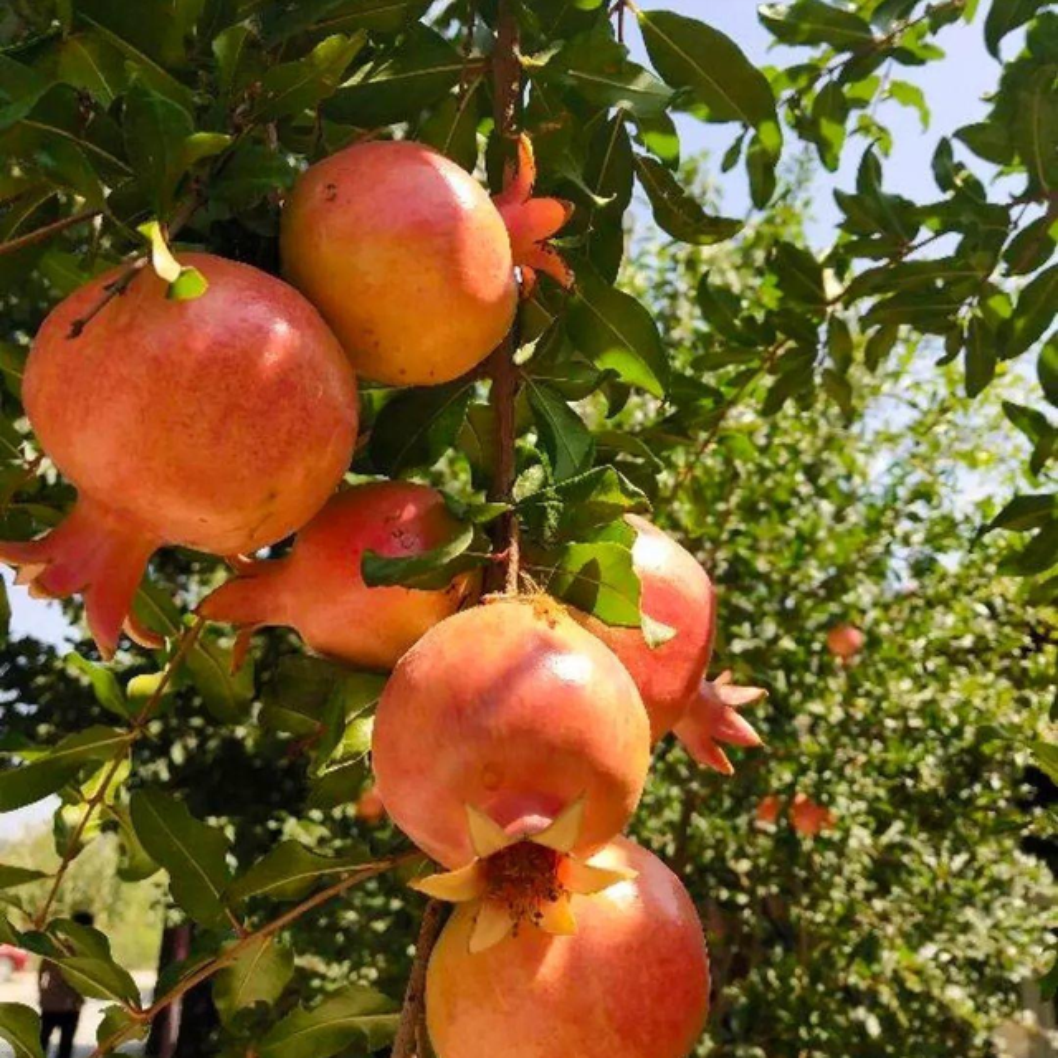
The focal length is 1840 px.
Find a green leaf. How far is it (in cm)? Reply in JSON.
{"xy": [293, 873], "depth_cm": 64.2}
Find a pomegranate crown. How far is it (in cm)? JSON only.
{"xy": [521, 878], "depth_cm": 51.5}
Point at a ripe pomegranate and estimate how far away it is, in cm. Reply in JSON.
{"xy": [417, 257], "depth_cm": 55.8}
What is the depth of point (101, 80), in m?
0.622
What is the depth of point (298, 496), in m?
0.531
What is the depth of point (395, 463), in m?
0.648
